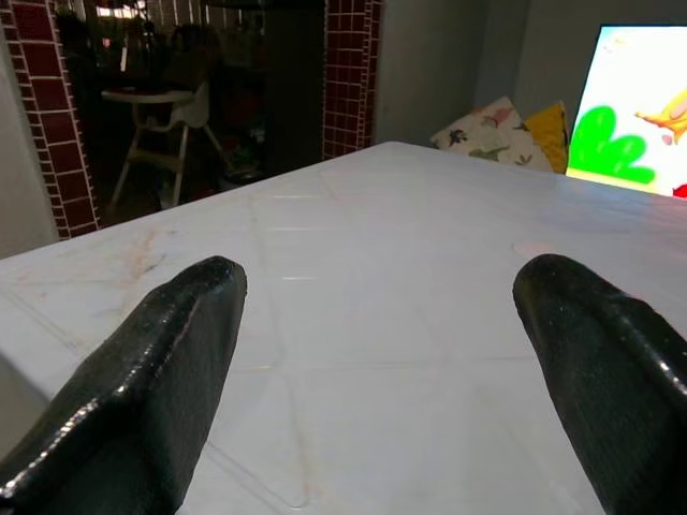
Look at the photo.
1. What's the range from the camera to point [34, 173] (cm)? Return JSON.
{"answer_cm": 73.9}
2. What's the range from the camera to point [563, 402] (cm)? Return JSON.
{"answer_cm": 8.3}
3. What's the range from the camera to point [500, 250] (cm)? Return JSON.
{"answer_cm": 46.4}
